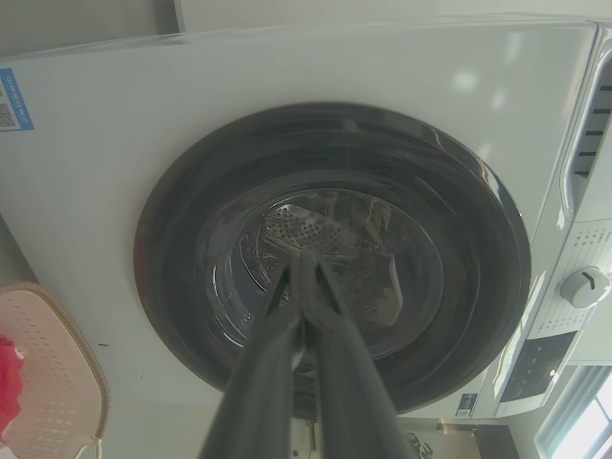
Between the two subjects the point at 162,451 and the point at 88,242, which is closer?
the point at 88,242

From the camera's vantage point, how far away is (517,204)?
40.2 cm

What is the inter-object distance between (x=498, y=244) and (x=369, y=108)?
0.21 m

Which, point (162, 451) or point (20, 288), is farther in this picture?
point (162, 451)

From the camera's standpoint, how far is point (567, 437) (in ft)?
9.88

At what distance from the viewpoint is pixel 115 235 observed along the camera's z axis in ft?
1.53

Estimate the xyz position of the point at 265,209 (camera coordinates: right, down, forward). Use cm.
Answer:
(-4.9, -2.4, 43.1)

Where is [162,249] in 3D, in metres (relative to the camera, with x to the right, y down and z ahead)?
(-0.173, 0.024, 0.425)

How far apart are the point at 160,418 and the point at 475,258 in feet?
3.00

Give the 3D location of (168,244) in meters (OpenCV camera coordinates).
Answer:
(-0.164, 0.018, 0.421)

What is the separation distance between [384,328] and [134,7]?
3.015ft

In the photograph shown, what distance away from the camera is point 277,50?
34.1 cm

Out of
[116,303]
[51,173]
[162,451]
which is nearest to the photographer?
[51,173]

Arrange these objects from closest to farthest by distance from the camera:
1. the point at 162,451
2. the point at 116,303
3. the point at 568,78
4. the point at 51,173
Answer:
the point at 568,78, the point at 51,173, the point at 116,303, the point at 162,451

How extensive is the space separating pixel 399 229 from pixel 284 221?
0.479ft

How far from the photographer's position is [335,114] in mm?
342

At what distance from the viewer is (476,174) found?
1.172ft

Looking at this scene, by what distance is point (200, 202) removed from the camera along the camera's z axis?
39.5 centimetres

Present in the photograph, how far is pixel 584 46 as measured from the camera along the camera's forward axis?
0.32 metres

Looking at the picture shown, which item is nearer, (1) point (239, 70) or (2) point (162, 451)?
(1) point (239, 70)

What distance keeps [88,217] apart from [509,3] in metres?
1.02

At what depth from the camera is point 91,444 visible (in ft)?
1.56

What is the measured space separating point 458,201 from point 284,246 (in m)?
0.23
